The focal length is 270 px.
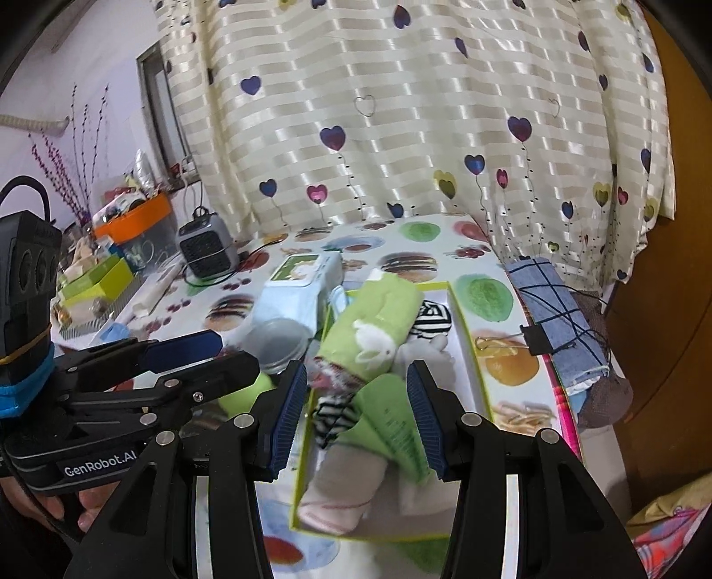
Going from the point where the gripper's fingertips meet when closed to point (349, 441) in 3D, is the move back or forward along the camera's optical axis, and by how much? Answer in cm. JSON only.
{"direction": "forward", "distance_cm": 4.3}

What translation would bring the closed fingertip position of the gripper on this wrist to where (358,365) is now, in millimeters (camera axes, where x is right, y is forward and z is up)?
(2, 73, -14)

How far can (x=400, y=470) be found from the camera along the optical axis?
6.63 inches

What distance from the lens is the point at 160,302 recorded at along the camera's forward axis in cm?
50.4

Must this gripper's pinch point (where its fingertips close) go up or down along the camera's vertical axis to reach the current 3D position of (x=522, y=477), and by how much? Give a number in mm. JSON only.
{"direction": "down", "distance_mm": 19}

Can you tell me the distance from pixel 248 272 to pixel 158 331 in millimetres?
221

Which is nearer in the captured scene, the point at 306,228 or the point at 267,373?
the point at 267,373

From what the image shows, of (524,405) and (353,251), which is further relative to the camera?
(353,251)

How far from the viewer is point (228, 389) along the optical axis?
4.62 inches

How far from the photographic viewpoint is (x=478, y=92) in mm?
411

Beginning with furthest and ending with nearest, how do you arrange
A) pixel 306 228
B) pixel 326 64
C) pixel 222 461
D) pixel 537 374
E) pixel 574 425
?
1. pixel 306 228
2. pixel 326 64
3. pixel 537 374
4. pixel 574 425
5. pixel 222 461

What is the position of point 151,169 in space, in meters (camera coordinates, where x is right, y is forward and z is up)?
(-0.661, 0.637, 0.420)

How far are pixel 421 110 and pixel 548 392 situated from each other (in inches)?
22.63

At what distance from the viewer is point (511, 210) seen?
58.4 cm

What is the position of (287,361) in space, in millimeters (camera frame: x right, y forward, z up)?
(-61, 243, -58)

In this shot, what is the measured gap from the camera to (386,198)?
0.630 meters

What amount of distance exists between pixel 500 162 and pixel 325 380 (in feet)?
2.000

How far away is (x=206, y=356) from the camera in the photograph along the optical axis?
16.2cm

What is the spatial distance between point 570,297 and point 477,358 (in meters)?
0.507

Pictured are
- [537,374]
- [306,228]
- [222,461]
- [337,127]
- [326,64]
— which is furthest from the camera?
[306,228]

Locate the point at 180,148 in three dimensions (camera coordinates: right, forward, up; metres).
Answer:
(-0.591, 0.693, 0.511)

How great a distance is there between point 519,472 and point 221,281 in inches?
22.38

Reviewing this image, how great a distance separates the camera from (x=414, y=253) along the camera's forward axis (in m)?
0.474

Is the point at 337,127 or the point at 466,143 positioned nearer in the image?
the point at 466,143

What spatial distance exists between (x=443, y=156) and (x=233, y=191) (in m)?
0.532

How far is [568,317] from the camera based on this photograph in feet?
1.579

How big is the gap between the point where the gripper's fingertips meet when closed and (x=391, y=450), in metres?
0.081
